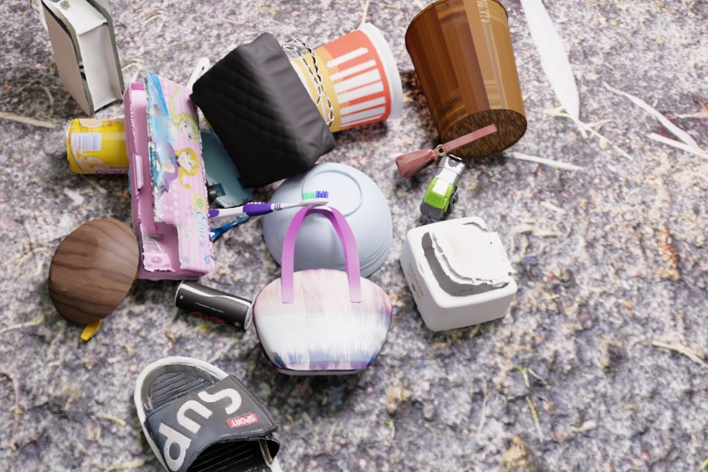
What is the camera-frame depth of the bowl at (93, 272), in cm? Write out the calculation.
Edge pixels: (93, 219), (93, 323)
Real span across the view ≈ 10.9 cm
Apparent span = 323 - 219 = 104 px
Focal length ≈ 770 px
Depth = focal length × real span / apparent span = 770 × 10.9 / 104 = 80.7 cm
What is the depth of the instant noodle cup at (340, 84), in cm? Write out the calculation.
Edge pixels: (333, 40), (373, 123)
Real span across the view ≈ 11.4 cm
Apparent span = √((373 - 333)² + (123 - 40)²) = 92 px
Depth = focal length × real span / apparent span = 770 × 11.4 / 92 = 95.4 cm
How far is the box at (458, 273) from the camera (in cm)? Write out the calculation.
Edge pixels: (445, 220), (471, 325)
Real span across the view ≈ 11.4 cm
Apparent span = √((471 - 445)² + (325 - 220)²) = 108 px
Depth = focal length × real span / apparent span = 770 × 11.4 / 108 = 81.3 cm
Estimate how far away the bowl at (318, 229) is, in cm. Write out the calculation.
Edge pixels: (263, 220), (392, 220)
Real span across the view ≈ 14.5 cm
Apparent span = 392 - 263 = 129 px
Depth = focal length × real span / apparent span = 770 × 14.5 / 129 = 86.6 cm
